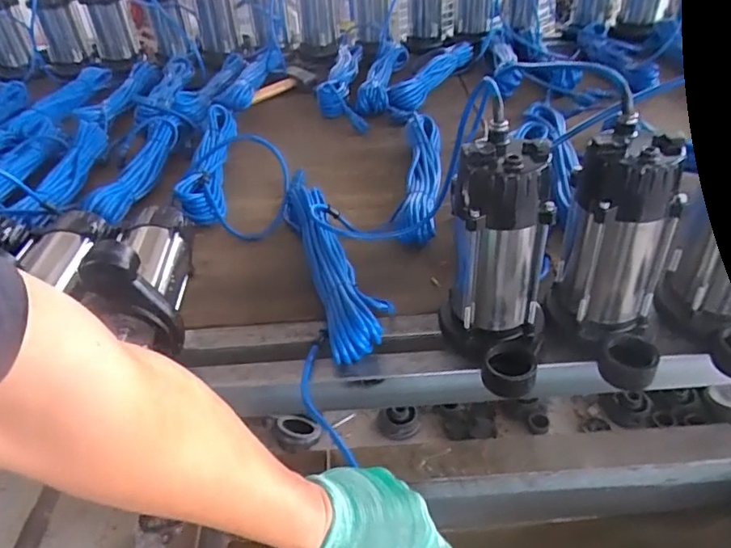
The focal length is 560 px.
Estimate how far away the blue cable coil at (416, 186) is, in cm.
93.0
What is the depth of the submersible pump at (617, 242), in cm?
58.0
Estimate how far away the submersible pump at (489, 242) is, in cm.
58.6
